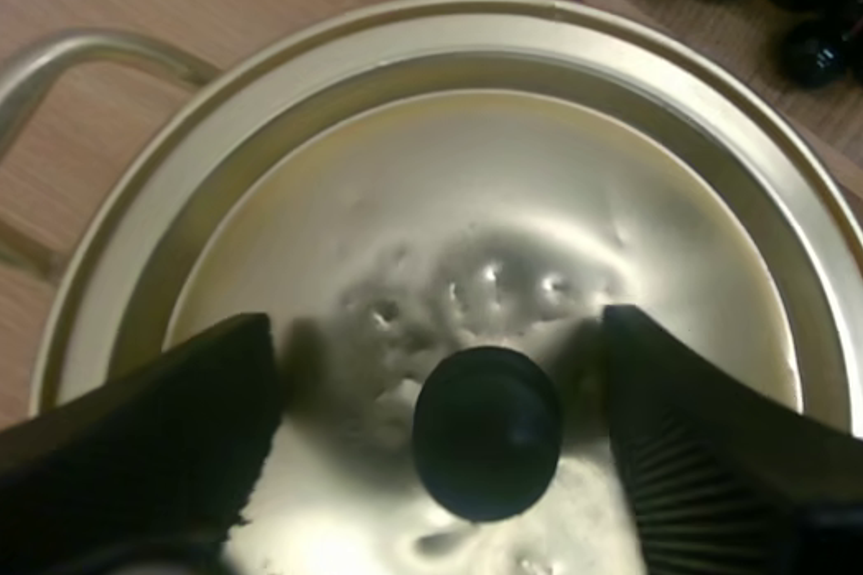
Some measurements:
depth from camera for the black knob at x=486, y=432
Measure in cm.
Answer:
Around 9.7 cm.
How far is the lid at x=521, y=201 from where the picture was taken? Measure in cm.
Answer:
Around 13.1 cm.
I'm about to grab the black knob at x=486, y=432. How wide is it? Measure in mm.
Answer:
Around 24 mm.
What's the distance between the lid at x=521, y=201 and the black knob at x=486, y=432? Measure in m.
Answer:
Around 0.049 m.
